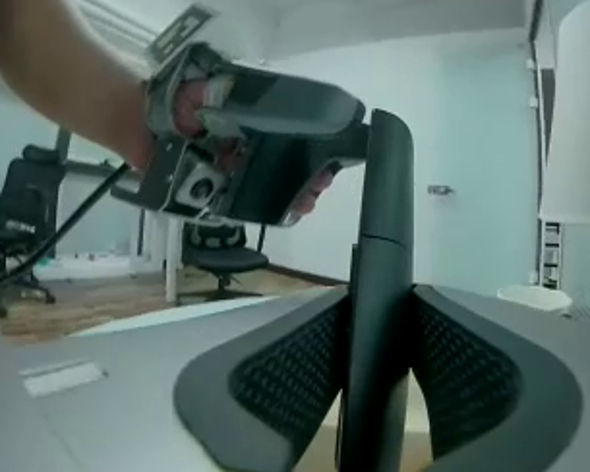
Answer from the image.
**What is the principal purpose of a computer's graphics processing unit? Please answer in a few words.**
Rendering images and graphics

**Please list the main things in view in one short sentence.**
A person's hand with a handheld device, an upright object between two gripper jaws, a table, office chairs, a floor and walls are in view.

**Estimate how far from the lens the spot at [382, 314] is. Use centimeters. No need to be exact.**
About 10 centimeters.

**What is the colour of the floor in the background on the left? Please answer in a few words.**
Brown, like wood

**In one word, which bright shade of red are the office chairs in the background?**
Black

